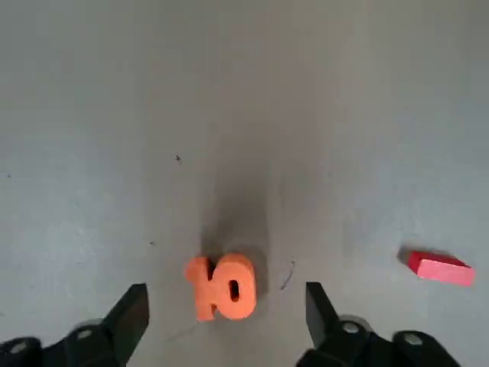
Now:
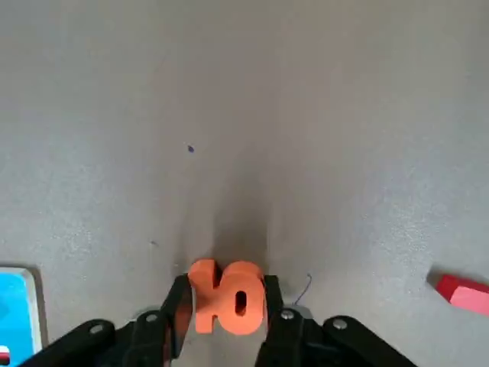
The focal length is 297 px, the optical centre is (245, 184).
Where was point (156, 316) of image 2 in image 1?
on the gripper
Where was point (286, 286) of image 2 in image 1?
[273, 272]
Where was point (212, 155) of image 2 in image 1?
[199, 162]
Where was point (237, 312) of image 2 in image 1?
[232, 299]
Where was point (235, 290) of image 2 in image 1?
[228, 280]
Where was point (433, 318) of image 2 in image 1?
[406, 290]
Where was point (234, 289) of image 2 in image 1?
[227, 279]
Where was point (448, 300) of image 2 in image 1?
[416, 273]
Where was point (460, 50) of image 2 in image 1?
[403, 57]
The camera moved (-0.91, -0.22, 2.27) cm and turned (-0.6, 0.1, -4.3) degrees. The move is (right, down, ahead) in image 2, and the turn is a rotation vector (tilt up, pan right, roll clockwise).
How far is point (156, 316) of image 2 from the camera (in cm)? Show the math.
Same point in image 1: it moves with the camera, so can't triangulate
Depth by eye ≈ 10.8 cm
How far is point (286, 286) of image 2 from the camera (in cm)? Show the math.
Same point in image 1: (273, 272)
Lens distortion: small
With the camera's turn undone = (273, 272) rotated by (0.6, -0.1, 4.3) degrees = (266, 270)
Disparity in x = 266 − 286 = -20 px
Pixels from centre = 266 − 245 = 21 px
Depth = (focal length × move right − pixels from centre × move ahead) / disparity = (297 × (-0.91) − 21 × 2.27) / (-20) = (-270.27 − 47.67) / (-20) = -317.94 / (-20) = 15.9 cm
